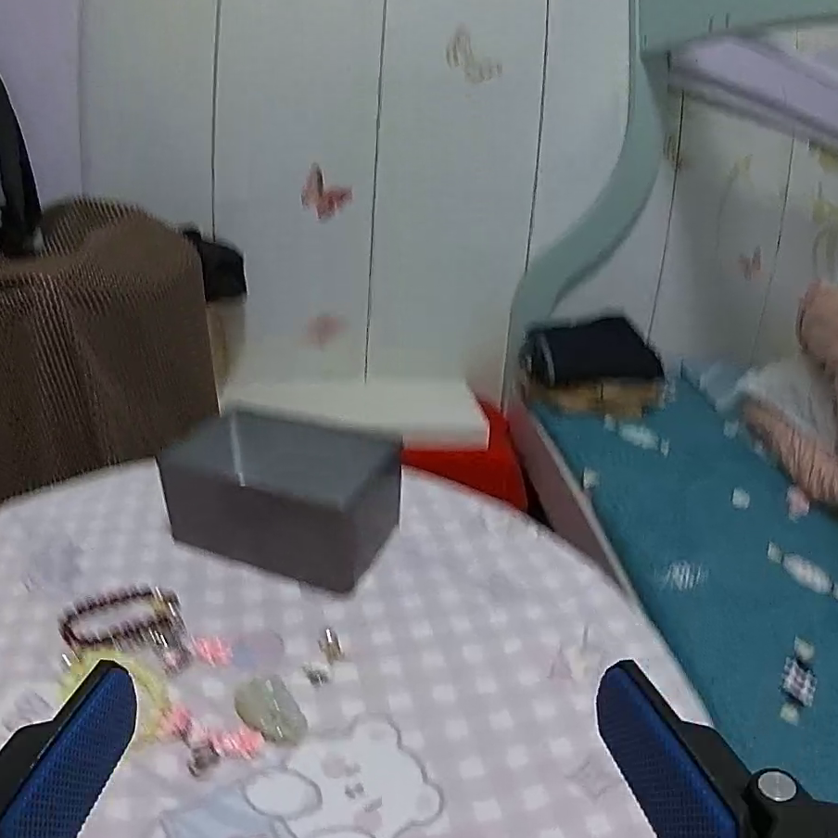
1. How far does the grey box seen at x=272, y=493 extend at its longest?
roughly 16.2 cm
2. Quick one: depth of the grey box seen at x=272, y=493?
roughly 33.0 cm
